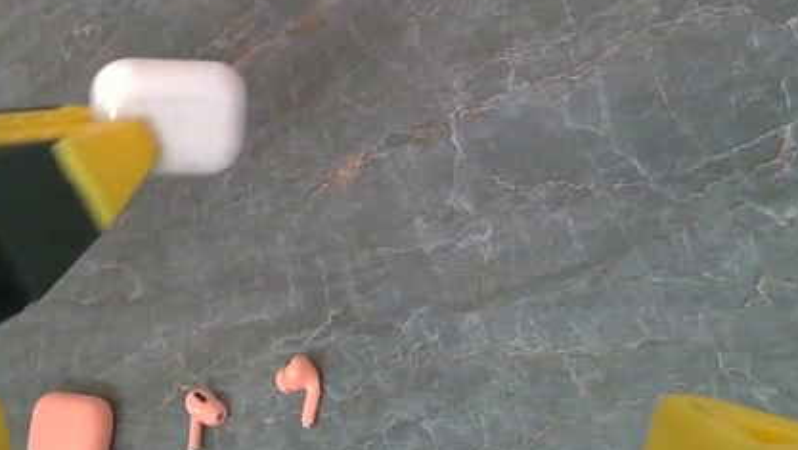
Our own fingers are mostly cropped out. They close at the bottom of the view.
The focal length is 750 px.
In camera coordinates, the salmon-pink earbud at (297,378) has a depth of 35.5 centimeters.
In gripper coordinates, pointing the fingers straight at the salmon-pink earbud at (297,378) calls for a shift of 1.3 centimeters left and 18.2 centimeters down.
